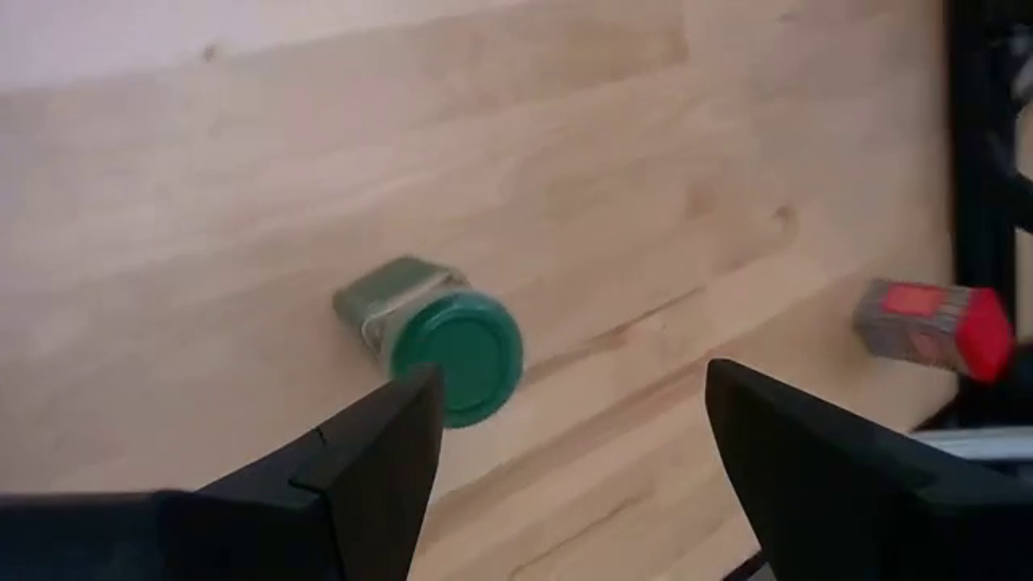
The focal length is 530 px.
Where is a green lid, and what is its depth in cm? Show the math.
Location: (460, 333)
Edge pixels: (416, 311), (509, 396)
Apparent span = √((509 − 416)² + (396 − 311)²) = 126 px
Actual span ≈ 4.1 cm
Distance = focal length × actual span ÷ apparent span = 530 × 4.1 ÷ 126 = 17.2 cm
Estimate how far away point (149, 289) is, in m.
0.214
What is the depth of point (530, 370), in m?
0.300
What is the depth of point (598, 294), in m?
0.314
